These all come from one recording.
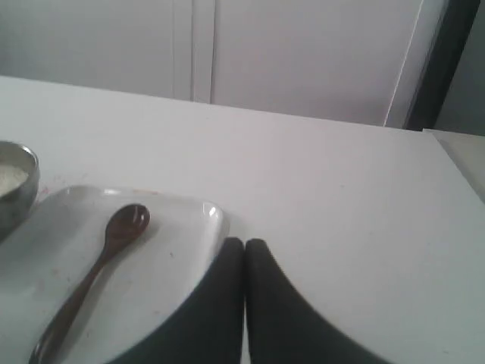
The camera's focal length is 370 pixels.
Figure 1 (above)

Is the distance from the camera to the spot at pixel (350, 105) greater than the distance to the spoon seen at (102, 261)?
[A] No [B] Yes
[B]
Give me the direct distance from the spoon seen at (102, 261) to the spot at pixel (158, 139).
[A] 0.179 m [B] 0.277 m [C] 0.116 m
[B]
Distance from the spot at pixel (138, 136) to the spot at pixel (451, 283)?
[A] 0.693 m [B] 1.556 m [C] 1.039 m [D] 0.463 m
[D]
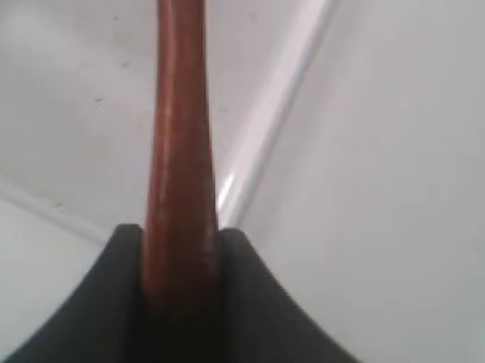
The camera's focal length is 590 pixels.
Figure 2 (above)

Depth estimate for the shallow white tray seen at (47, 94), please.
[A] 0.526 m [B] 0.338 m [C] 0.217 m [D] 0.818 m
[B]
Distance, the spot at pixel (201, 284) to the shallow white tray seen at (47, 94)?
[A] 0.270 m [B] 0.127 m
[A]
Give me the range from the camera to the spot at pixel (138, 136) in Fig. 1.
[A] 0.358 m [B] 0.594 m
[B]
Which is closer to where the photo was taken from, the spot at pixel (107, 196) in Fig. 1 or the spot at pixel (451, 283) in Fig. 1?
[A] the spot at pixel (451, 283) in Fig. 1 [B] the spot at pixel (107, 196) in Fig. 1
[A]
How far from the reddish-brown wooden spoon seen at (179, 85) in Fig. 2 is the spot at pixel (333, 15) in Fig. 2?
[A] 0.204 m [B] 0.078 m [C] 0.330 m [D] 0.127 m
[C]
